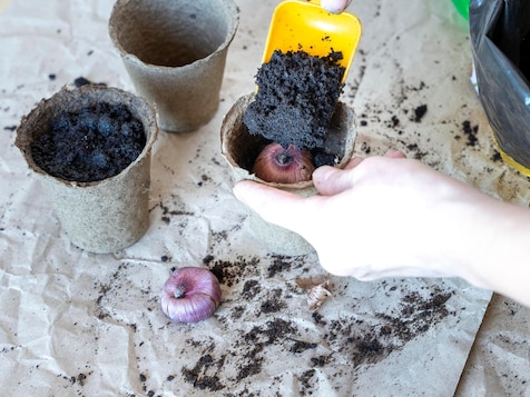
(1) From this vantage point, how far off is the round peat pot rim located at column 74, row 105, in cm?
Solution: 60.8 cm.
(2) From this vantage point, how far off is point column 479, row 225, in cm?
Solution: 46.1 cm.
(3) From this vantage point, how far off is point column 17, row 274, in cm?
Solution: 60.9 cm.
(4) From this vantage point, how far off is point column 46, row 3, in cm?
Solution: 73.7 cm.
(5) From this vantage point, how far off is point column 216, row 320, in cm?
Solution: 60.2 cm.
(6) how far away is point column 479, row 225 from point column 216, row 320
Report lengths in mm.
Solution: 203 mm.
